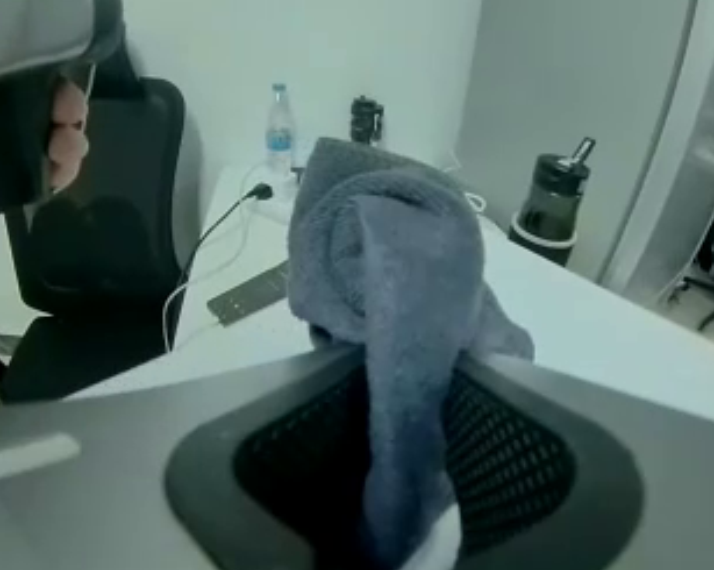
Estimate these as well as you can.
| the spot at 377,233 z distance from camera | 0.095m. |
| the cloth seen at 387,261 depth | 0.093m. |
| shallower of the spot at 570,66 and the spot at 643,89 | The spot at 643,89. |
| the spot at 375,371 z-depth | 0.098m. |
| the spot at 577,119 or the spot at 180,252 nearer camera | The spot at 577,119. |
